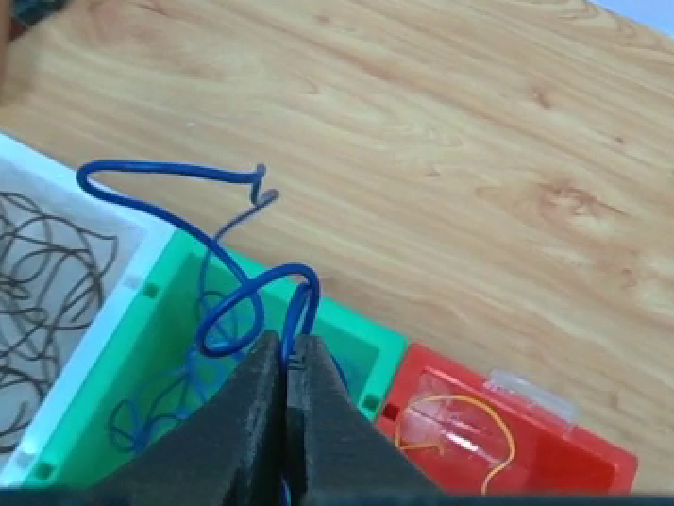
### Find the distance between the spot at pixel 61,138 and the camera. (in cm) No need to be exact.
Looks like 47 centimetres.

### How far off is the spot at pixel 325,423 from whoever took this picture in cm? No need to be exact.
Close to 10 centimetres.

### What's the depth of the spot at pixel 327,433 in this frame in cm? No need to be exact.
About 9 centimetres.

### The spot at pixel 157,454 is how far from the camera in cm? No need to be exact.
9 centimetres from the camera.

### At what distance from the camera does the spot at pixel 486,461 appear in cm? No need to be exact.
The depth is 40 centimetres.

